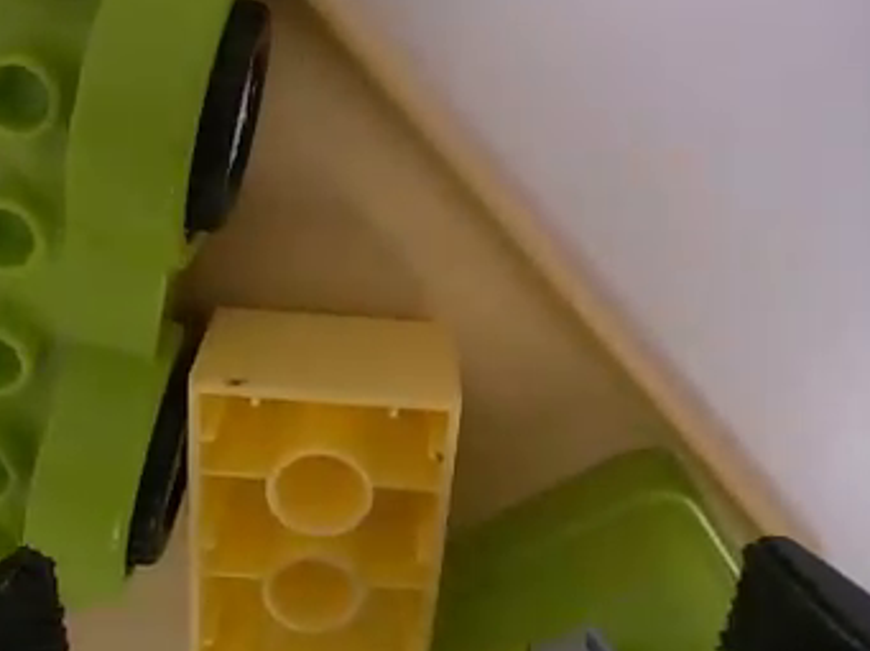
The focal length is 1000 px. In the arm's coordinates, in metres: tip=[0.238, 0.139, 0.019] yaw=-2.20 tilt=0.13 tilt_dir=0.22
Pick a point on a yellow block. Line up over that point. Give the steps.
Yellow block: pixel (320, 496)
Spot straight below the gripper: (420, 440)
Offset right in the image ≈ -0.012 m
Offset up in the image ≈ -0.009 m
Image right, in the arm's axes = (cos(yaw), sin(yaw)) = (cos(-2.20), sin(-2.20)) = (-0.589, -0.808)
Image up, in the arm's axes = (-sin(yaw), cos(yaw)) = (0.808, -0.589)
Move = offset right * image right + offset up * image up = -0.012 * (-0.589, -0.808) + (-0.009) * (0.808, -0.589) = (0.000, 0.015) m
Target = tip + move = (0.238, 0.139) + (0.000, 0.015) = (0.238, 0.154) m
Length of the move = sqrt(0.000^2 + 0.015^2) = 0.015 m
Lined up before the move (within 0.02 m)? 0.015 < 0.02, so yes
